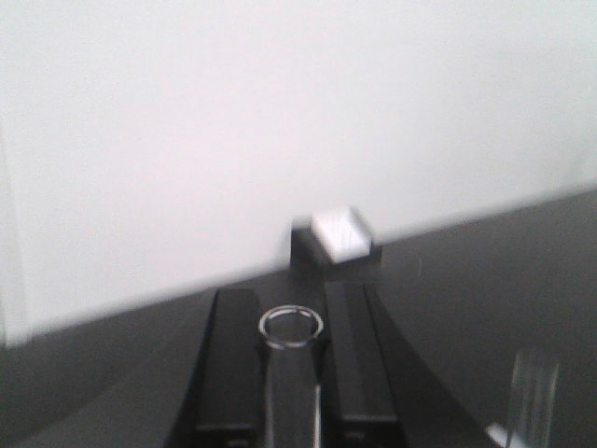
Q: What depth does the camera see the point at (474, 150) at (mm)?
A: 1113 mm
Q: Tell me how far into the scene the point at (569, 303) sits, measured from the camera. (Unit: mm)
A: 665 mm
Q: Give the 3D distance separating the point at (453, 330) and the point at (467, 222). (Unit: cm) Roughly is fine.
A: 52 cm
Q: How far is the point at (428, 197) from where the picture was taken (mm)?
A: 1051 mm
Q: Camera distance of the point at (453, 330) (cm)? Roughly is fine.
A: 60 cm
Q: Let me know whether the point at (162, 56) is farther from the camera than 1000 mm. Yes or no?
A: no
